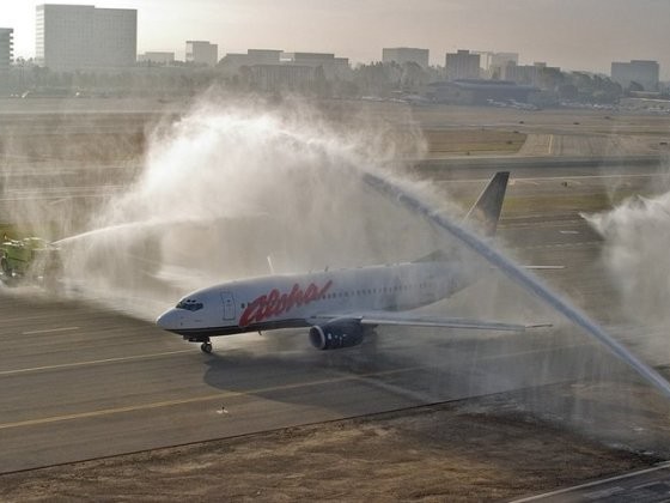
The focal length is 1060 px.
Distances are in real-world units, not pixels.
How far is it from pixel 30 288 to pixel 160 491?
44031mm

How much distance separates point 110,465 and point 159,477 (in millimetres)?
2613

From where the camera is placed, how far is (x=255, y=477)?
41.3m

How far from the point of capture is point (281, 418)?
49.0 m

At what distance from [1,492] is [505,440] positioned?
20956mm

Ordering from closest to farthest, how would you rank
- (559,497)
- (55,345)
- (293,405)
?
(559,497)
(293,405)
(55,345)

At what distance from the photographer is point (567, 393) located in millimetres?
54340

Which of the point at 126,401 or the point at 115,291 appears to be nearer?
the point at 126,401

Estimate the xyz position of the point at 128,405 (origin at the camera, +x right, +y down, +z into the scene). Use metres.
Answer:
(-9.82, 7.31, 50.68)

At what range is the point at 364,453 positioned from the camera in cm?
4431

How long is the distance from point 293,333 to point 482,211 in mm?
15230

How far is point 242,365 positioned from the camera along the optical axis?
2286 inches

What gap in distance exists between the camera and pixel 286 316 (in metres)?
61.2

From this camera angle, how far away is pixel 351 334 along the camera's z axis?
197ft

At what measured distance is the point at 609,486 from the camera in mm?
40660

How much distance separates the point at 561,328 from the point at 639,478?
27.2m

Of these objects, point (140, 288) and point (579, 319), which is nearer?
point (579, 319)

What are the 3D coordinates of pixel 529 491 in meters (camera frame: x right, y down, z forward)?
(7.32, 9.03, 40.02)

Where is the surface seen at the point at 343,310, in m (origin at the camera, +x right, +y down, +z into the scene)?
(0.53, 3.51, 63.09)

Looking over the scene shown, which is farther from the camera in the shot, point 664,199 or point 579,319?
point 664,199

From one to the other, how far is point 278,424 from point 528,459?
1141 cm

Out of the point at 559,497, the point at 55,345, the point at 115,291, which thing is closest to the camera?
the point at 559,497

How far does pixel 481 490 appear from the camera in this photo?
40.0 m
